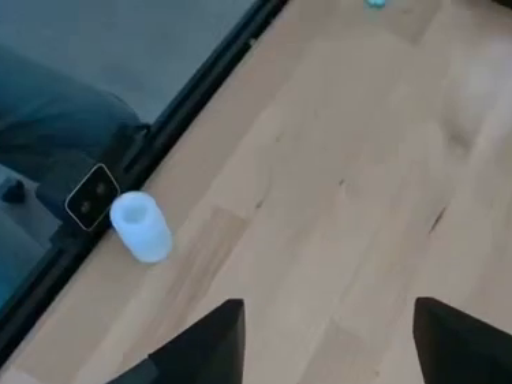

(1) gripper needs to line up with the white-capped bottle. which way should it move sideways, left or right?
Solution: left
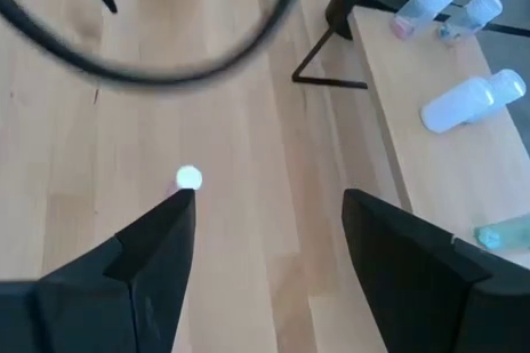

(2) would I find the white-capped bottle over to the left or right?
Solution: right
